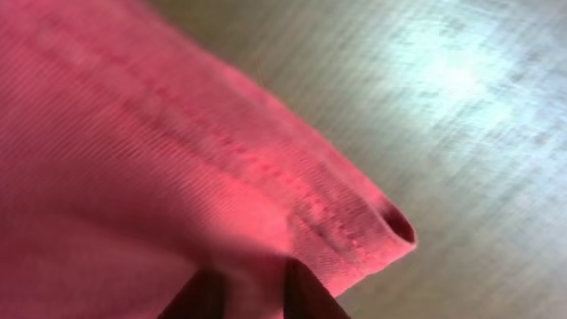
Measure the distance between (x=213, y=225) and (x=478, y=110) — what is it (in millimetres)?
72

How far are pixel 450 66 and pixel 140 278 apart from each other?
3.61 inches

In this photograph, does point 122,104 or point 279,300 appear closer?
point 122,104

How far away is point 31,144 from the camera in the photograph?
0.234ft

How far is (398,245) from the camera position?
10.9 centimetres

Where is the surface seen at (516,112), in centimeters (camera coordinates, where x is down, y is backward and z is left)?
(-1.2, -10.1, -6.0)

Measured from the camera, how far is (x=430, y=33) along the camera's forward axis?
8.5 centimetres

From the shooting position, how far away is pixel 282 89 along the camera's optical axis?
8.1cm

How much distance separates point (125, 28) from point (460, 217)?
0.333 ft

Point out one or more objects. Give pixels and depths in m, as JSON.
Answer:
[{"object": "shirt", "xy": [62, 146], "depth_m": 0.073}]

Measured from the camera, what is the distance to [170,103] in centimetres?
7.4

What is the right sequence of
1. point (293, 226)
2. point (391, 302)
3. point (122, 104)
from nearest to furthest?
point (122, 104) < point (293, 226) < point (391, 302)

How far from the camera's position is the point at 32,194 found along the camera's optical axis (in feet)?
0.248

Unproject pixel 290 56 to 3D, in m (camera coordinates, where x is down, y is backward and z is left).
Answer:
(-0.022, -0.079, -0.001)

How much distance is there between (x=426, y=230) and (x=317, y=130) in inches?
1.91

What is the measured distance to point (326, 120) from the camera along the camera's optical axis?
0.287ft

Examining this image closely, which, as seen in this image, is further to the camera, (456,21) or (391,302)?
(391,302)

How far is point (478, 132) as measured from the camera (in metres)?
0.101
